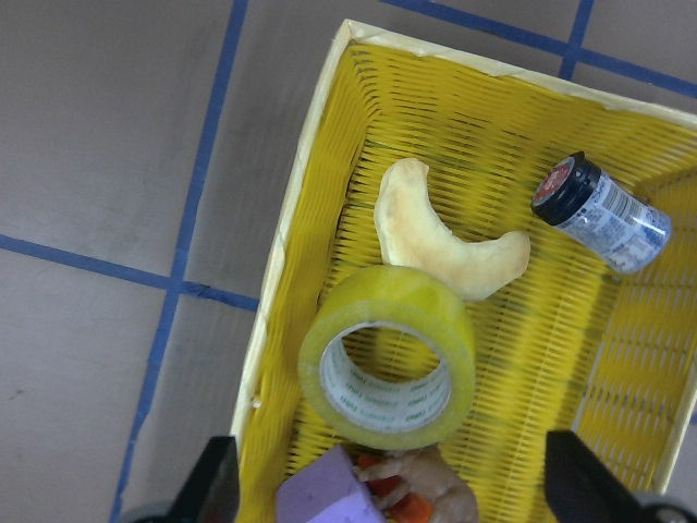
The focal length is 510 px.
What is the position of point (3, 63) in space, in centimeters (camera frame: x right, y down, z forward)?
(-24.0, -13.9, 34.8)

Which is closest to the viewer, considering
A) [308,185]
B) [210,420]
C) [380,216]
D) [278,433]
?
[308,185]

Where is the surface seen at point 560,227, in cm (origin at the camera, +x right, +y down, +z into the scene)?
(14.1, -2.4, 33.9)

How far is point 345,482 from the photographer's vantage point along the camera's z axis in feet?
1.106

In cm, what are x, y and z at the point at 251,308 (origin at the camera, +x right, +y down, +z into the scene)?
(-7.4, 3.4, 38.0)

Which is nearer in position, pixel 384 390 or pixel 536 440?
pixel 384 390

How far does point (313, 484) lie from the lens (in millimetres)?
354

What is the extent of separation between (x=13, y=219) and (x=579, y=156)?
39.5 cm

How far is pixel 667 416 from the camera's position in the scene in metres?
0.311

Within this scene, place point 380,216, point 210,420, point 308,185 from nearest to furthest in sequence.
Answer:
point 308,185 < point 380,216 < point 210,420

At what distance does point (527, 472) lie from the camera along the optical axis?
395 mm

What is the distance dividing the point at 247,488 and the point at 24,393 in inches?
7.50

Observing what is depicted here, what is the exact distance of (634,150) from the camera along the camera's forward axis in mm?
338

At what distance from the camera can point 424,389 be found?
1.144 feet

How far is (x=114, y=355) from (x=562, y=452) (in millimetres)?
339

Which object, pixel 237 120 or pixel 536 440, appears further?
pixel 536 440

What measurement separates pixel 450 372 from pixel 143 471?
0.258 metres

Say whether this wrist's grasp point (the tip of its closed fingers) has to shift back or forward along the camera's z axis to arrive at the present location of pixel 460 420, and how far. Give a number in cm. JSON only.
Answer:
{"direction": "forward", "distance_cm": 15.3}

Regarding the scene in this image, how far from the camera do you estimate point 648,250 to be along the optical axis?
328 mm

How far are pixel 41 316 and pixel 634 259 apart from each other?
0.420 meters

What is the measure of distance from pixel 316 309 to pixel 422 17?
22.2 cm

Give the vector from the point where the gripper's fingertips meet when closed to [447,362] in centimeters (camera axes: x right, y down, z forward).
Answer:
(4.5, 0.0, 13.7)

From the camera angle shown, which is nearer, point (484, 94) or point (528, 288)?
point (484, 94)

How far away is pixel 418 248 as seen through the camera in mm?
335

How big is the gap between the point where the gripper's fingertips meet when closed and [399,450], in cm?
20.6

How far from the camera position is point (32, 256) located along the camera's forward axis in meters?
0.367

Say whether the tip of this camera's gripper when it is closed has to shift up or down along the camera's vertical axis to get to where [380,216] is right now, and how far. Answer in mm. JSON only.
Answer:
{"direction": "up", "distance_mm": 89}
